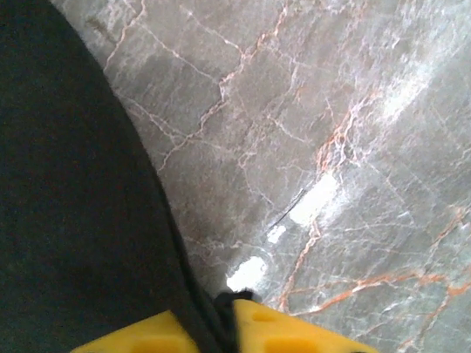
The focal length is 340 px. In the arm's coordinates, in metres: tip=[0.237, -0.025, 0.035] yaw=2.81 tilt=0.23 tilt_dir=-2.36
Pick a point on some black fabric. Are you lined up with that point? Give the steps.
Black fabric: at (44, 200)
Where the gripper would land: (217, 273)
Offset right in the picture ≈ -0.052 m
Offset up in the picture ≈ 0.028 m
Picture right, in the arm's axes = (cos(yaw), sin(yaw)) = (cos(2.81), sin(2.81)) = (-0.946, 0.326)
Picture up, in the arm's axes = (-sin(yaw), cos(yaw)) = (-0.326, -0.946)
Move = offset right × picture right + offset up × picture up = -0.052 × (-0.946, 0.326) + 0.028 × (-0.326, -0.946) = (0.040, -0.043) m
Goal = tip + move = (0.237, -0.025) + (0.040, -0.043) = (0.277, -0.068) m
Length of the move = √(0.040² + (-0.043)²) = 0.059 m
Lined up (within 0.02 m)? 0.059 ≥ 0.02, so no
